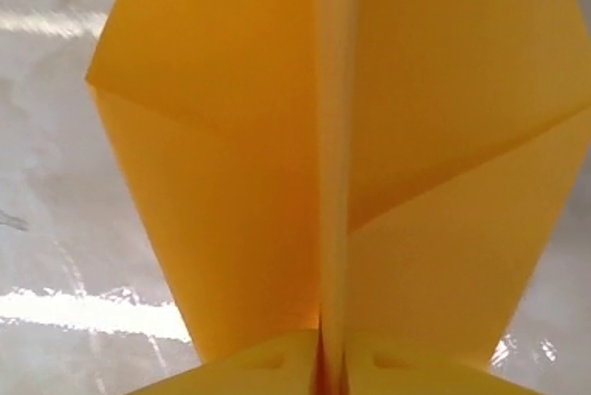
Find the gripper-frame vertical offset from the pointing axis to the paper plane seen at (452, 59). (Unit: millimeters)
42 millimeters up.
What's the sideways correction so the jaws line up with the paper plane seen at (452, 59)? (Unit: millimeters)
18 millimeters to the right.
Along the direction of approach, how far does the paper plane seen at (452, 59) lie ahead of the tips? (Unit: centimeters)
Approx. 1.6 centimeters.
